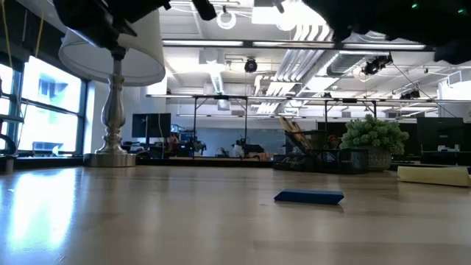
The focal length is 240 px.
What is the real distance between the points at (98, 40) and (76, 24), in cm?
3.3
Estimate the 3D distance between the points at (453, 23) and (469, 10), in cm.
5.9
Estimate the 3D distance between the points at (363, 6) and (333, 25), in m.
0.078
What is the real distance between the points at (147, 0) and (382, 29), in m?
0.335
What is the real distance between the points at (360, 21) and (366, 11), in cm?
5.1
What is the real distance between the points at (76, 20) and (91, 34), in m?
0.024
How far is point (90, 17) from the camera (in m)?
0.335
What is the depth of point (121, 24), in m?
0.341
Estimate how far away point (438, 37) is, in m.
0.325
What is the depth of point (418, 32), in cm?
32.4
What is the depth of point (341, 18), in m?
0.358
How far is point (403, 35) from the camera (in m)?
0.336
